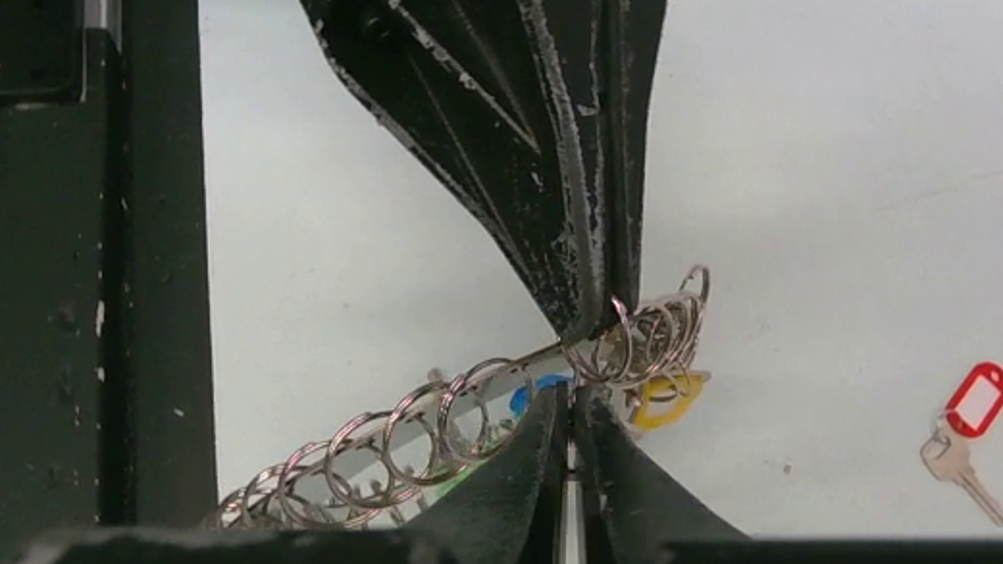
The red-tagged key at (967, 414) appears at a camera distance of 38.0 cm.
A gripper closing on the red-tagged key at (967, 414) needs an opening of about 2.4 cm.
